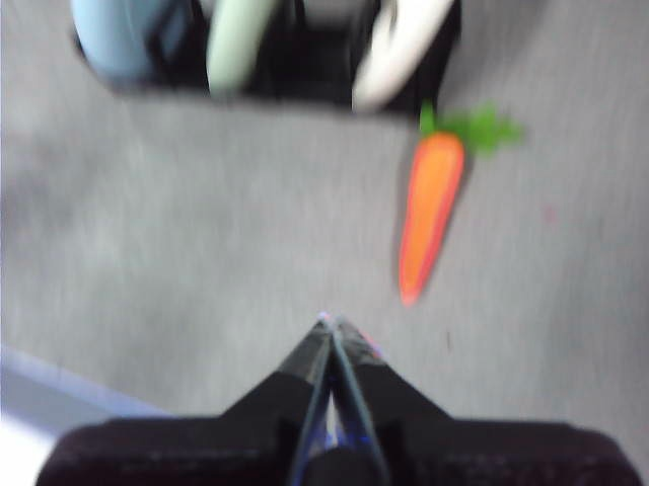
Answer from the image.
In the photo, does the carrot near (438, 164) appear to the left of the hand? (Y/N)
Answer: N
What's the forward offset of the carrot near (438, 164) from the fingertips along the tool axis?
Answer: Something like 256 millimeters.
